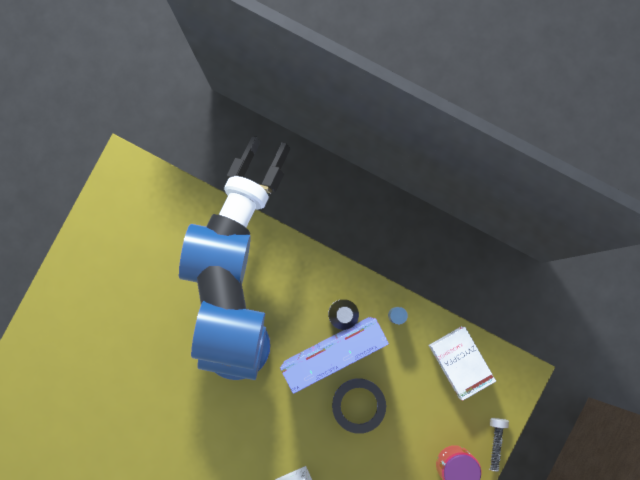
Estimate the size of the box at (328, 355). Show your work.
Actual size ≈ 19.4 cm
Opposite edges: (286, 378), (380, 329)
Size in pixels = √((380 − 286)² + (378 − 329)²) = 106 px
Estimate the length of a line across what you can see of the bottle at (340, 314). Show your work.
Actual size ≈ 5.8 cm
Opposite edges: (328, 314), (358, 314)
Size in pixels = 358 − 328 = 30 px
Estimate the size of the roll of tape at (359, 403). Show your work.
Actual size ≈ 11.2 cm
Opposite edges: (359, 378), (359, 433)
Size in pixels = 433 − 378 = 55 px
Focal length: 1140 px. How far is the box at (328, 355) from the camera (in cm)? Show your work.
Distance = focal length × actual size ÷ size in pixels = 1140 × 19.4 ÷ 106 = 208.6 cm
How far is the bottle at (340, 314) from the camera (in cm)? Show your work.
Distance = focal length × actual size ÷ size in pixels = 1140 × 5.8 ÷ 30 = 220.4 cm
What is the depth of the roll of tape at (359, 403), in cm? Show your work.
Distance = focal length × actual size ÷ size in pixels = 1140 × 11.2 ÷ 55 = 232.1 cm
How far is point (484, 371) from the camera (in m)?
2.295
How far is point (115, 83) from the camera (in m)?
3.257
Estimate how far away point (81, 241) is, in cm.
237.3
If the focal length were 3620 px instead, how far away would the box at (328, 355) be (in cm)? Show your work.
Distance = focal length × actual size ÷ size in pixels = 3620 × 19.4 ÷ 106 = 662.5 cm
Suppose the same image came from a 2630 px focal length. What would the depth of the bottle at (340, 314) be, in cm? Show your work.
Distance = focal length × actual size ÷ size in pixels = 2630 × 5.8 ÷ 30 = 508.5 cm
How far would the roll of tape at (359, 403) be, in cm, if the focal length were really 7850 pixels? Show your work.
Distance = focal length × actual size ÷ size in pixels = 7850 × 11.2 ÷ 55 = 1598.5 cm
